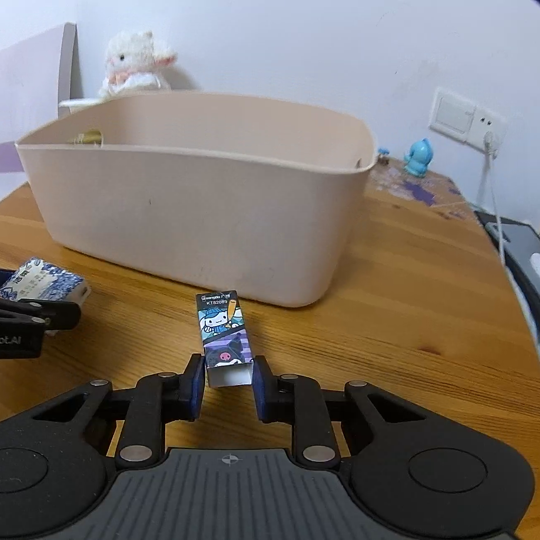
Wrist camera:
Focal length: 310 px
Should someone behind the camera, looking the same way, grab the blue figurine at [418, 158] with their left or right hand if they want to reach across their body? Left.
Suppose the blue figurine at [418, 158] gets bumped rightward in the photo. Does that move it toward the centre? No.
